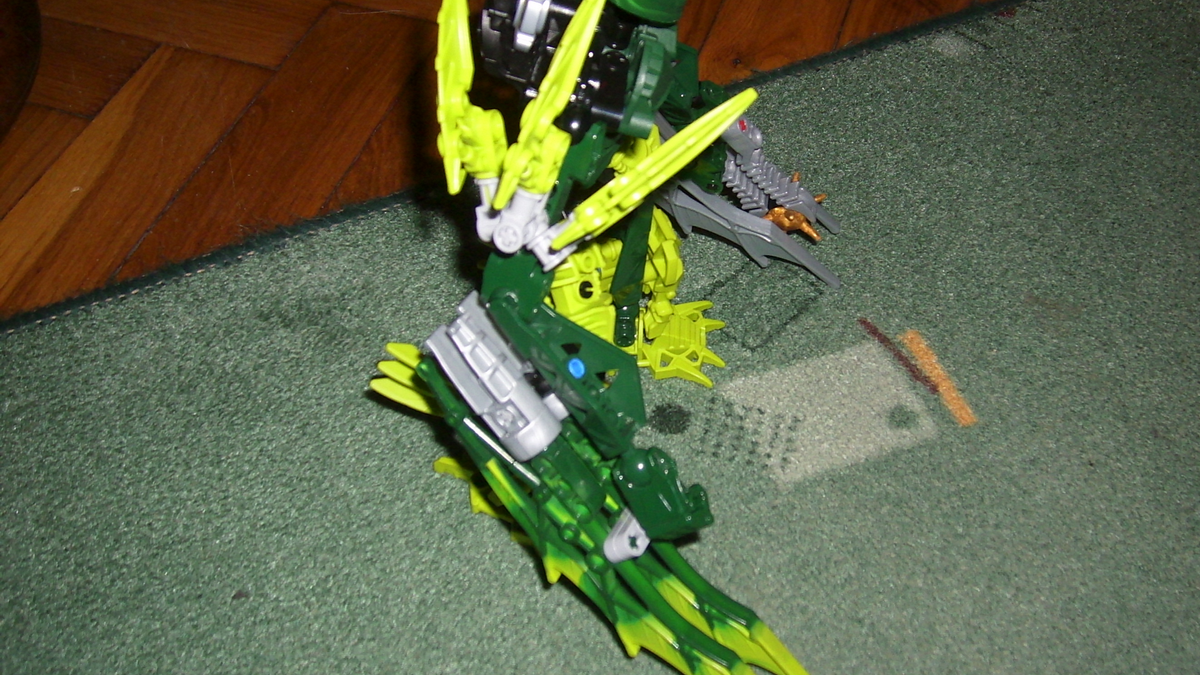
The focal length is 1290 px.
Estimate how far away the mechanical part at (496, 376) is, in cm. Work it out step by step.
Edges: (451, 323), (547, 448)
Physical size ≈ 4.2 cm
Apparent size = √((547 - 451)² + (448 - 323)²) = 158 px
Depth = focal length · physical size / apparent size = 1290 · 4.2 / 158 = 34.3 cm
